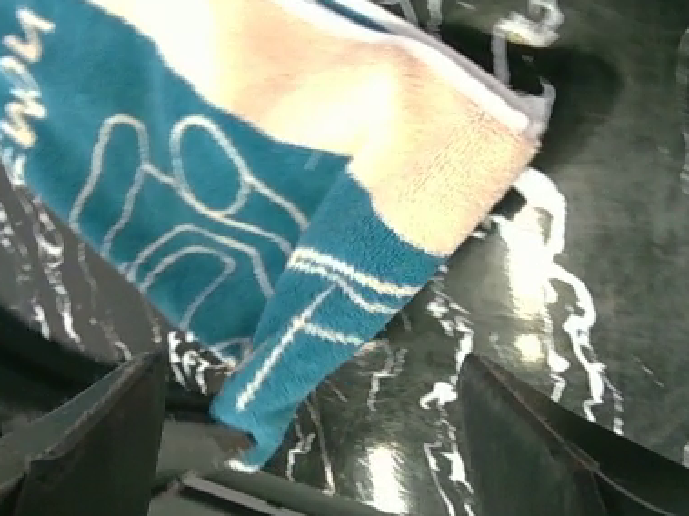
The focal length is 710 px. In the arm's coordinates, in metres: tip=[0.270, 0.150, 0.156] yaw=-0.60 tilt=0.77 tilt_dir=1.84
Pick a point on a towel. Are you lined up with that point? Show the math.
Towel: at (264, 146)
Where the gripper would land if it went straight down: (552, 198)
Offset right in the picture ≈ -0.102 m
Offset up in the picture ≈ 0.013 m
Picture right, in the arm's axes = (cos(yaw), sin(yaw)) = (cos(-0.60), sin(-0.60)) = (0.825, -0.565)
Picture up, in the arm's axes = (-sin(yaw), cos(yaw)) = (0.565, 0.825)
Move = offset right · picture right + offset up · picture up = -0.102 · (0.825, -0.565) + 0.013 · (0.565, 0.825) = (-0.077, 0.068) m
Target = tip + move = (0.270, 0.150) + (-0.077, 0.068) = (0.193, 0.218) m
Distance to move = √((-0.077)² + 0.068²) = 0.103 m
Lined up (within 0.02 m)? 0.103 ≥ 0.02, so no
